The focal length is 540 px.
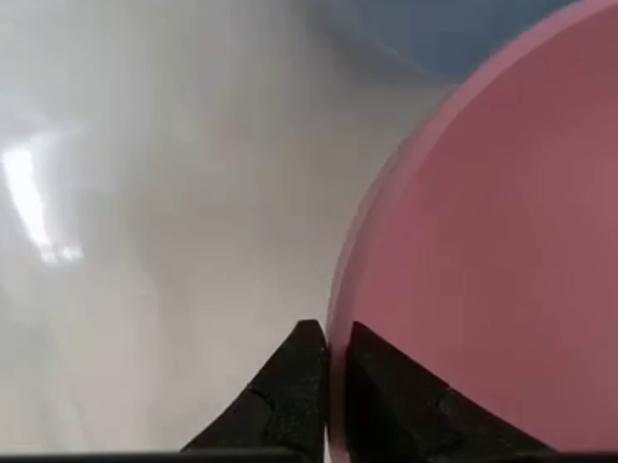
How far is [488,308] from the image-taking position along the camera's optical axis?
0.439 feet

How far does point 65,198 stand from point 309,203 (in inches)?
4.57

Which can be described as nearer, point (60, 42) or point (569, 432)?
point (569, 432)

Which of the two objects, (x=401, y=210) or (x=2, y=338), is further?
(x=2, y=338)

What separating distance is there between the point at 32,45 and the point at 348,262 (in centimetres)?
20.3

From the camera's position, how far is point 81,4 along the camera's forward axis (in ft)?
0.762

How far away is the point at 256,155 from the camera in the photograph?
26.1 cm

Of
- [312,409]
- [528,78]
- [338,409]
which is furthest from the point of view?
[528,78]

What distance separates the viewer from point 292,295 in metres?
0.276

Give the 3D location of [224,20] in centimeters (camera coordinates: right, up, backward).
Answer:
(-4.0, 9.8, -25.0)

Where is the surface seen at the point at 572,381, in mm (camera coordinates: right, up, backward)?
(70, -40, -142)

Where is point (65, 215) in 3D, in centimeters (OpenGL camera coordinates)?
(-11.2, 0.8, -24.0)

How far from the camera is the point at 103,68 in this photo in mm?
238

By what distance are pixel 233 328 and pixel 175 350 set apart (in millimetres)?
31

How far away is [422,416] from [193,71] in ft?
0.713

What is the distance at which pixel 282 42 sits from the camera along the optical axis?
25.9 cm

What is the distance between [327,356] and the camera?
0.088 metres

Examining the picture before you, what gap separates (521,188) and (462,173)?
0.018 m

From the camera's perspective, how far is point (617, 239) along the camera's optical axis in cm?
13.7

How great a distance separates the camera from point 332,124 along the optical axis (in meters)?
0.270

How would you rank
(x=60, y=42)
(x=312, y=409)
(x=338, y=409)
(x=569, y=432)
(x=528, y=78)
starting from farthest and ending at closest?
(x=60, y=42), (x=569, y=432), (x=528, y=78), (x=338, y=409), (x=312, y=409)

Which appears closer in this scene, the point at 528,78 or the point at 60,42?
the point at 528,78

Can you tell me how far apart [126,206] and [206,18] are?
0.095 metres
